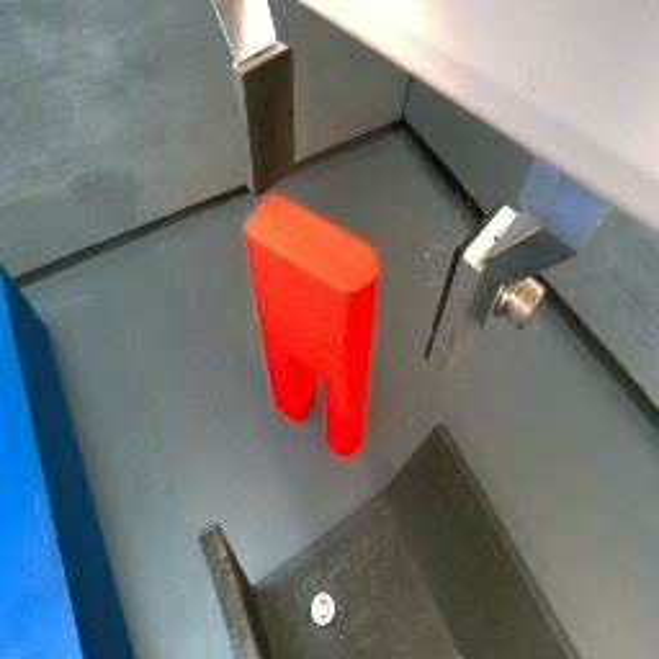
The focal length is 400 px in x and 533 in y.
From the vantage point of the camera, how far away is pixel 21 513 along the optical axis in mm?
155

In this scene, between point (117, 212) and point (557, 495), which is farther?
point (117, 212)

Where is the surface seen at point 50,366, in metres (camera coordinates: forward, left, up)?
(0.230, 0.157, -0.015)

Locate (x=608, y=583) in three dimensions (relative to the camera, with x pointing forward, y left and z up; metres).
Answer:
(0.185, -0.133, -0.087)

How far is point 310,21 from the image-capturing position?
30.2 cm

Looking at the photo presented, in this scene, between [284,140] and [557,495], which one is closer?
[284,140]

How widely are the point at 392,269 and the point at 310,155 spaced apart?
10.7cm

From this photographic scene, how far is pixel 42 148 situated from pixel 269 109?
217 mm

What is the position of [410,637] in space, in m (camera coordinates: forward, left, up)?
(0.171, -0.038, -0.098)

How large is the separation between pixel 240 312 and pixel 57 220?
138 millimetres

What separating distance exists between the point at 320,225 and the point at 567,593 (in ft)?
0.553

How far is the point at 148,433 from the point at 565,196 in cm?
21.4

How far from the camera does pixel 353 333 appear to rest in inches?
5.93

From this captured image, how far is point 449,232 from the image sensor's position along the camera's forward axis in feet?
0.963

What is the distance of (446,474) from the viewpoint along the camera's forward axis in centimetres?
17.7

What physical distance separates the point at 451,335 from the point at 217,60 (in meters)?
0.256

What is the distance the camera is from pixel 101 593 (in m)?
0.169

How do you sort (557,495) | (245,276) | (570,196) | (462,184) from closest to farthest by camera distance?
(570,196) → (557,495) → (245,276) → (462,184)

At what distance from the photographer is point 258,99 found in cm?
13.2

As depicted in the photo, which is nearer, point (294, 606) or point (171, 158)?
point (294, 606)

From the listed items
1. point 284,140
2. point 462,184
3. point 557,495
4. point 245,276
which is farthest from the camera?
point 462,184

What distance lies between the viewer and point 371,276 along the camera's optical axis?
0.139m

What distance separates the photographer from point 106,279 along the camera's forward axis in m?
0.279
